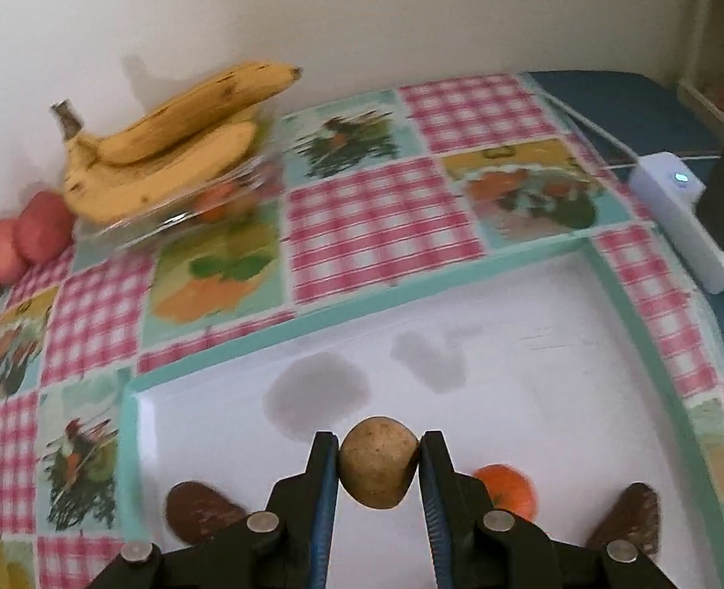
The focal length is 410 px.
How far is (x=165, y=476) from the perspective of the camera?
0.659ft

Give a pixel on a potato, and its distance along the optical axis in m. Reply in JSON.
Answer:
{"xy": [378, 472], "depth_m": 0.097}

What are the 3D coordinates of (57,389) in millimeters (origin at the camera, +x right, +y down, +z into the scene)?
(-239, 66, 252)

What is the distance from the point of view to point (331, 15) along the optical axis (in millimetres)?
315

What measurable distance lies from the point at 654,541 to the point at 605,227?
190 mm

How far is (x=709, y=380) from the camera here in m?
0.173

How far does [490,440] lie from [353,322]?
0.093m

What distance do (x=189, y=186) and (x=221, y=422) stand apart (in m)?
0.160

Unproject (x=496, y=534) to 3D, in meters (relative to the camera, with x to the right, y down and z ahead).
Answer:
(0.025, 0.044, 0.065)

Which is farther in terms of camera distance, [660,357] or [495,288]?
[495,288]

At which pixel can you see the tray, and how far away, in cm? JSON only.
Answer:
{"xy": [632, 307], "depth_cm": 17.6}

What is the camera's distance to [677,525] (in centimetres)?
13.6

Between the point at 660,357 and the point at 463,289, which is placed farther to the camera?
the point at 463,289

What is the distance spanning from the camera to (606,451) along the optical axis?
6.57 inches

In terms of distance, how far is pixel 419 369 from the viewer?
0.685 feet

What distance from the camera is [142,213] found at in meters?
0.257

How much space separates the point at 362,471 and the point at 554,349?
0.477 feet

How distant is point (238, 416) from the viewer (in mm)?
213

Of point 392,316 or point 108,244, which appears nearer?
point 392,316
